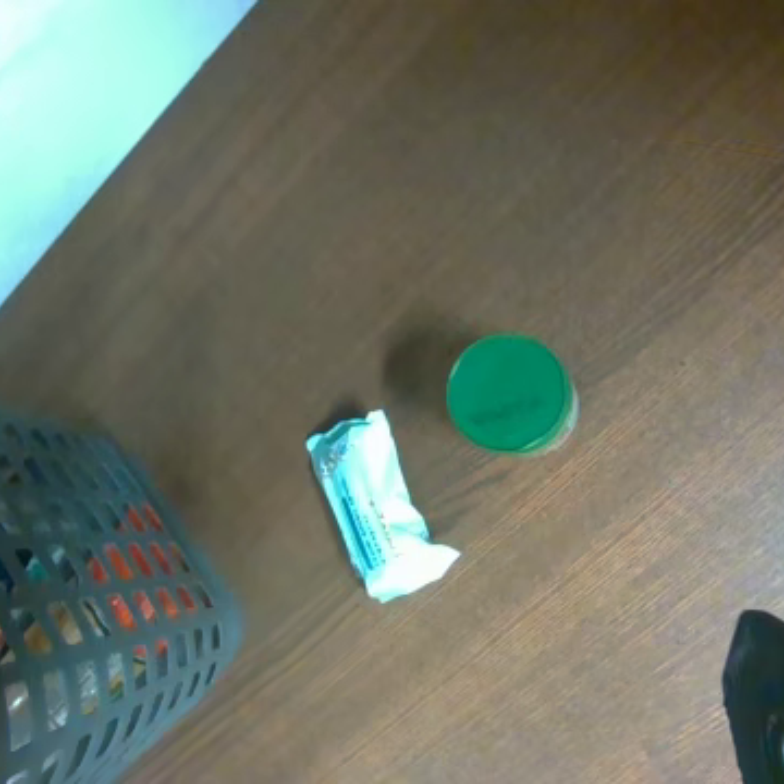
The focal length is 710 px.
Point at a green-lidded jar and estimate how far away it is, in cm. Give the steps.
Location: (510, 395)
Endpoints: (447, 394), (573, 394)
Size in the image = 573 - 447 = 126 px
Physical size ~ 6.9 cm
Distance from the camera = focal length * physical size / size in the image = 710 * 6.9 / 126 = 38.9 cm
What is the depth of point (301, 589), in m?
0.51
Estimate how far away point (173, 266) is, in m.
0.58
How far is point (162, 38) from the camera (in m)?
0.55
